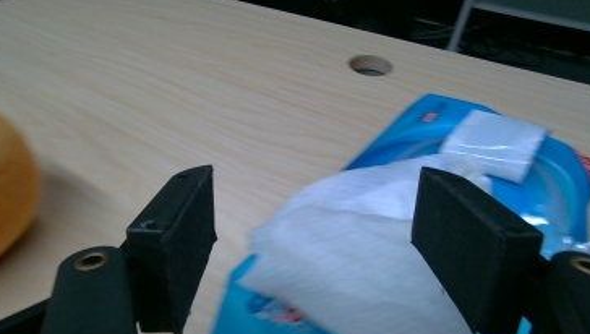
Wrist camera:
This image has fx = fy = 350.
- direct distance the blue tissue pack near column 561, row 164–the surface at column 316, row 292: 144 mm.
- the blue tissue pack near column 561, row 164 z distance from camera: 180 mm.
- the surface at column 216, row 326 to the surface at column 527, row 78 straight line: 407 mm.
- distance between the surface at column 242, row 240 and the surface at column 112, row 127: 170 mm.
- Euclidean distance the surface at column 300, row 261 to the surface at column 417, row 36: 2012 mm.
- measured depth of the surface at column 527, row 78: 386 mm.
